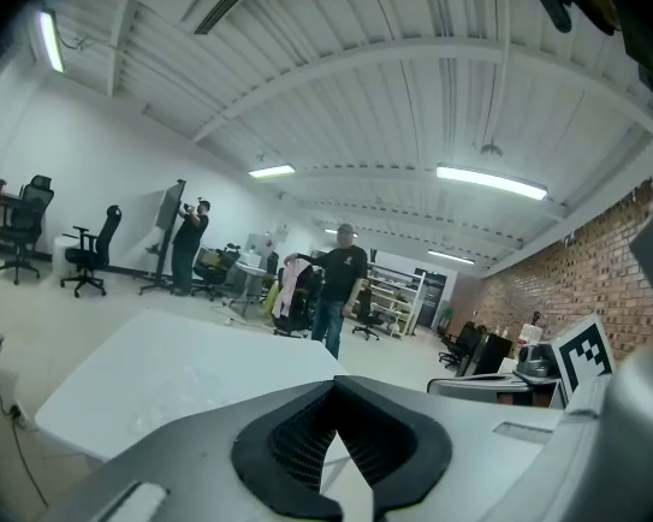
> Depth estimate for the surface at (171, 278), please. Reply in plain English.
Roughly 2.74 m from the viewpoint.
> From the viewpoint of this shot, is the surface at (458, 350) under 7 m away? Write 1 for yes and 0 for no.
1
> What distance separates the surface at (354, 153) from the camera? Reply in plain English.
Somewhere near 2.38 m.
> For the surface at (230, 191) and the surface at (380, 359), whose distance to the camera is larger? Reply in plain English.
The surface at (230, 191) is the more distant one.
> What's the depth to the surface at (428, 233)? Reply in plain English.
Maybe 3.93 m.
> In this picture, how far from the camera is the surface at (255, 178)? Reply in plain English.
The surface at (255, 178) sits about 3.78 m away.
